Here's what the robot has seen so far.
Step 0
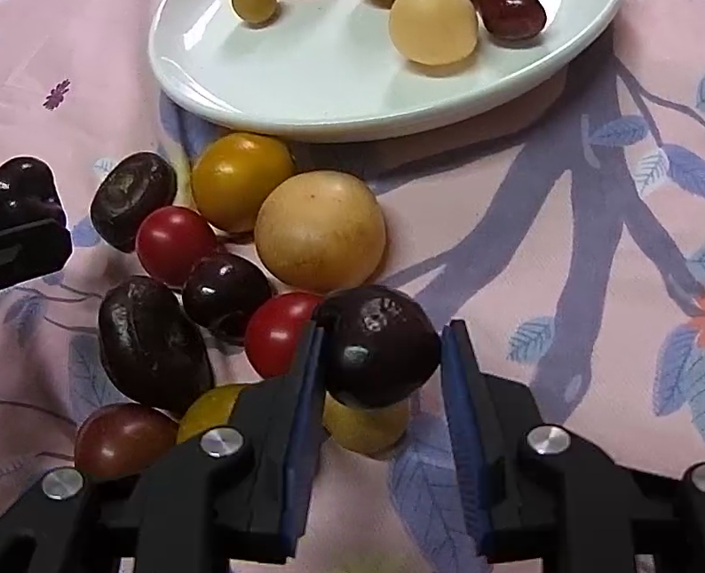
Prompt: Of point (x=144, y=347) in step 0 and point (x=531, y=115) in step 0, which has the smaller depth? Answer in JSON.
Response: {"value": "point (x=144, y=347) in step 0"}

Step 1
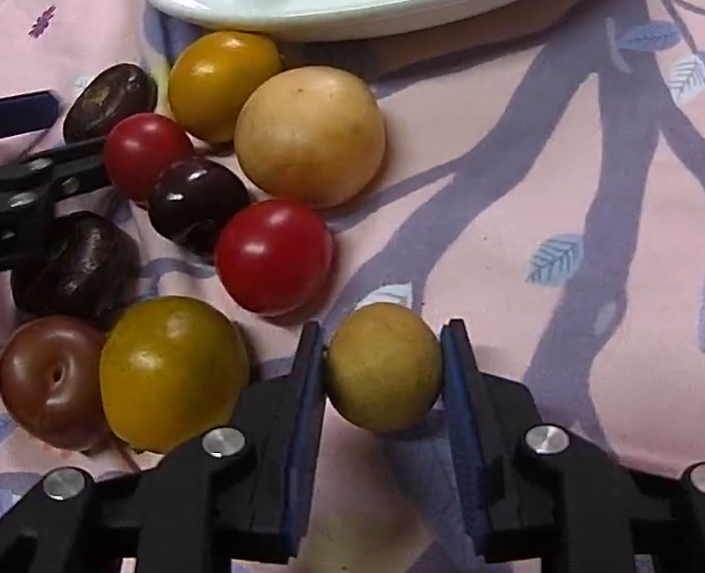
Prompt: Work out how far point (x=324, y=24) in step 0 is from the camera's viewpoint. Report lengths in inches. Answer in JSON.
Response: {"value_in": 10.5}

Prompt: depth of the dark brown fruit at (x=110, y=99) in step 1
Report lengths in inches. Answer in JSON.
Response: {"value_in": 7.5}

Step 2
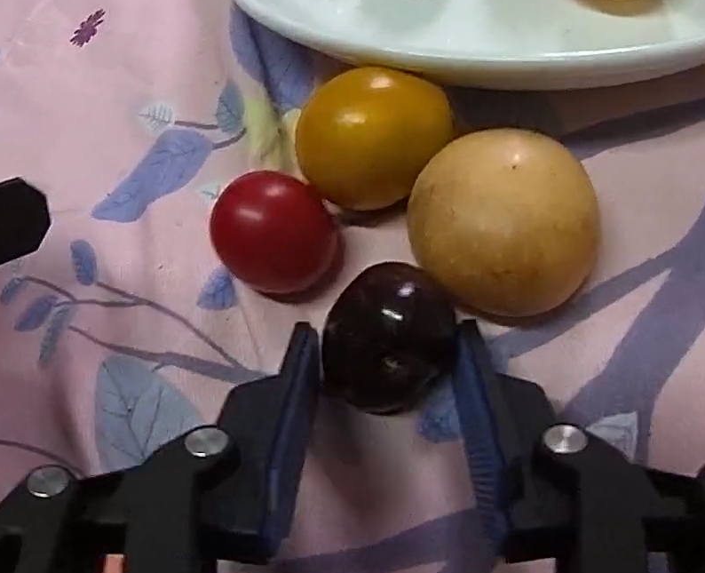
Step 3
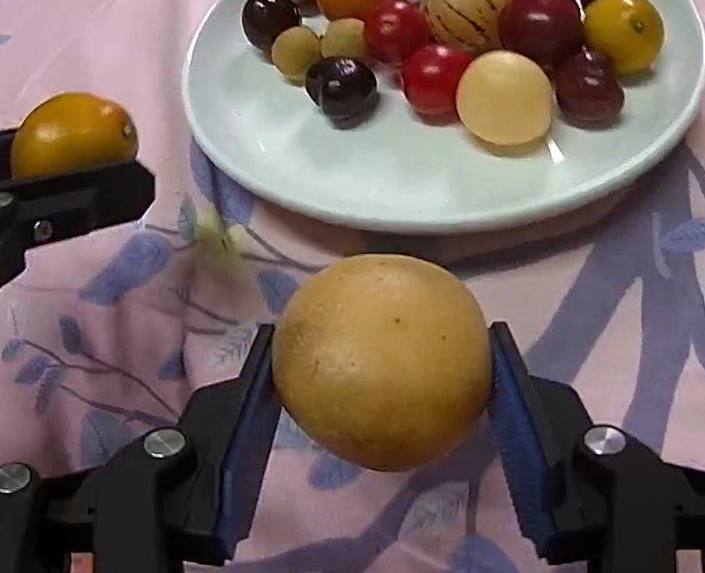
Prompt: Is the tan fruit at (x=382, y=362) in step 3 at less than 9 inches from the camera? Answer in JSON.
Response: {"value": true}

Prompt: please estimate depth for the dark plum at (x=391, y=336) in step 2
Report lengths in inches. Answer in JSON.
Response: {"value_in": 4.4}

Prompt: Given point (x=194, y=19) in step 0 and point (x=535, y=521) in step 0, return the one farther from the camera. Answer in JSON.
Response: {"value": "point (x=194, y=19) in step 0"}

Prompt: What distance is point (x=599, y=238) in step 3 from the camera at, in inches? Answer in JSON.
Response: {"value_in": 7.6}

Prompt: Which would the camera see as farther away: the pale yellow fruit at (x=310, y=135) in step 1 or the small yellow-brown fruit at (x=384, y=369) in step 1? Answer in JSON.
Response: {"value": "pale yellow fruit"}

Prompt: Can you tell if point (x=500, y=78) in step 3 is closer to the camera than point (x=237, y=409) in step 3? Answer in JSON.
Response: {"value": false}

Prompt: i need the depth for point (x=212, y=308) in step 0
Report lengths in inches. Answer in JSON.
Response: {"value_in": 7.0}

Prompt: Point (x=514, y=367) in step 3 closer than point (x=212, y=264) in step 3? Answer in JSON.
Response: {"value": true}

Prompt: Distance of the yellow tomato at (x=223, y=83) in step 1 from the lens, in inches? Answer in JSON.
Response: {"value_in": 6.5}

